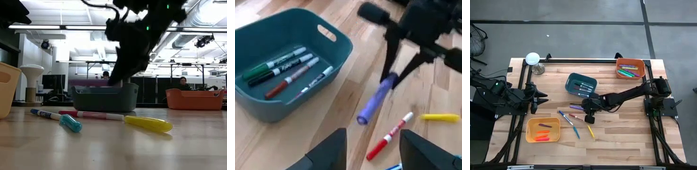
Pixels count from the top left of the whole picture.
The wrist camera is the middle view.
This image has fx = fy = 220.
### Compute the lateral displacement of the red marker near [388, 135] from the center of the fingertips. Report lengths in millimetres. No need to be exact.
The side-to-side move that centers the gripper on the red marker near [388, 135] is 42 mm to the right.

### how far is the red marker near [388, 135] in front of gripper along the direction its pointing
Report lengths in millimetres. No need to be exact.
Measured along the approach axis, the fingertips are short of the red marker near [388, 135] by 234 mm.

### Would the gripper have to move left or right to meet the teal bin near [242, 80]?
From the hand's current position, the teal bin near [242, 80] is to the left.

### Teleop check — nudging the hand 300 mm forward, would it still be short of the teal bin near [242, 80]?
no

